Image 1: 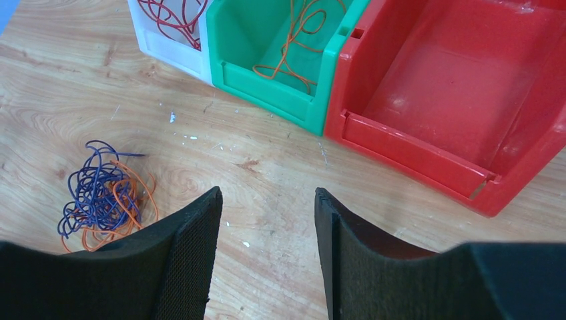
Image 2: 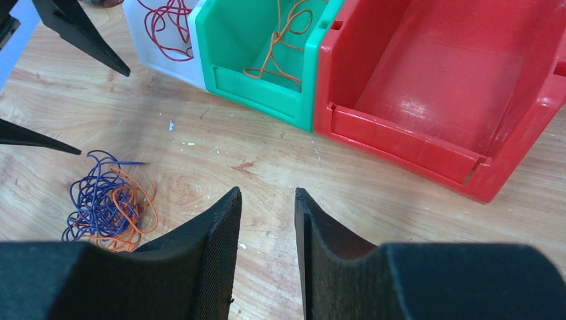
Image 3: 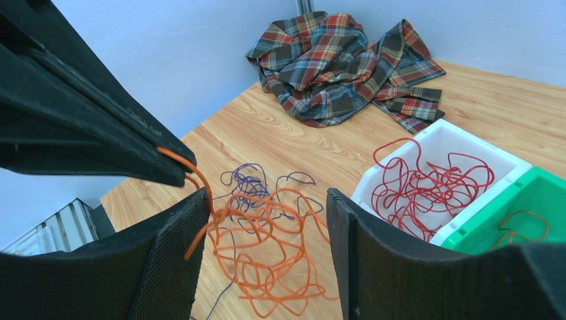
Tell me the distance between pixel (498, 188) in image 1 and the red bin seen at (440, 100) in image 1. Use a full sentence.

The direct distance between pixel (498, 188) in image 1 and the red bin seen at (440, 100) in image 1 works out to 9.0 cm.

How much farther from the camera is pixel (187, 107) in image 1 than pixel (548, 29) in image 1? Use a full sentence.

From the camera, pixel (187, 107) in image 1 is more distant than pixel (548, 29) in image 1 by 10.6 cm.

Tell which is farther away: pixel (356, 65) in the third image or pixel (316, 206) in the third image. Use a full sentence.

Looking at pixel (356, 65) in the third image and pixel (316, 206) in the third image, the one further back is pixel (356, 65) in the third image.

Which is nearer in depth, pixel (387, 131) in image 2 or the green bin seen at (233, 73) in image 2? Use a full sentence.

When pixel (387, 131) in image 2 and the green bin seen at (233, 73) in image 2 are compared by distance to the camera, the closer is pixel (387, 131) in image 2.

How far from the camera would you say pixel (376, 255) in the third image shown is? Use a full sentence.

As far as I can tell, pixel (376, 255) in the third image shown is 7.3 cm from the camera.

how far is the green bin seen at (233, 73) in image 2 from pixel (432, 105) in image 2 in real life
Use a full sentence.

In the real scene, pixel (432, 105) in image 2 and the green bin seen at (233, 73) in image 2 are separated by 16.1 cm, point to point.

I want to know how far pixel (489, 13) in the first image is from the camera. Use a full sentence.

Pixel (489, 13) in the first image is at a depth of 22.8 cm.

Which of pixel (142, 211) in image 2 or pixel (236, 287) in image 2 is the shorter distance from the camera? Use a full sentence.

Comparing how far pixel (142, 211) in image 2 and pixel (236, 287) in image 2 are from the camera, the nearer is pixel (236, 287) in image 2.

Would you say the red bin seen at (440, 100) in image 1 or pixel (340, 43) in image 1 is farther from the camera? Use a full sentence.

Comparing pixel (340, 43) in image 1 and the red bin seen at (440, 100) in image 1, the more distant object is the red bin seen at (440, 100) in image 1.

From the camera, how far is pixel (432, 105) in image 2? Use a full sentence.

The distance from the camera to pixel (432, 105) in image 2 is 21.5 cm.

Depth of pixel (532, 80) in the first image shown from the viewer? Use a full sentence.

Seen from the camera, pixel (532, 80) in the first image shown lies at a depth of 20.4 cm.

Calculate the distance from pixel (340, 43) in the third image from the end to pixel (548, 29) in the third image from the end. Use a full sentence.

The vector from pixel (340, 43) in the third image from the end to pixel (548, 29) in the third image from the end has a length of 16.4 cm.

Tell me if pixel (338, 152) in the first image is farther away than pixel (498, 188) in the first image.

Yes.

